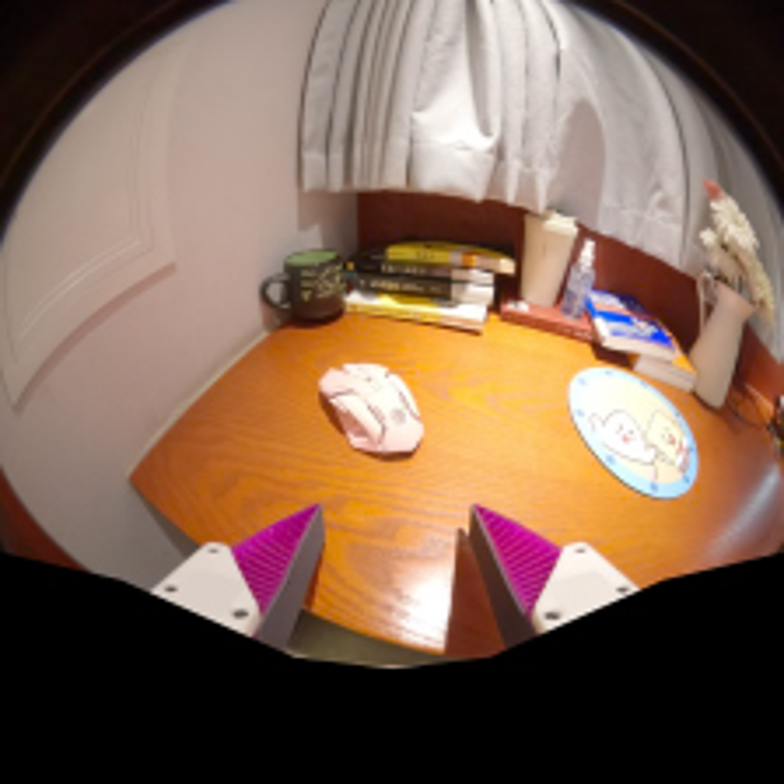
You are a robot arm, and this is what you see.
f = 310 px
Question: A rope from the camera is just long enough to reach the mouse. Would it reach the blue book too?
A) no
B) yes
Answer: A

Question: When the mouse is pulled away from the small bottle at column 582, row 278, which side of the mouse goes first, left or right?
A) left
B) right
Answer: A

Question: To separate the mouse from the blue book by inserting the gripper between them, on which side of the mouse does it enter in the image, left or right?
A) right
B) left
Answer: A

Question: For a time-of-flight sensor at the lens, would the small bottle at column 582, row 278 or the mouse return its echo earlier? Pick the mouse or the small bottle at column 582, row 278.
A) the small bottle
B) the mouse
Answer: B

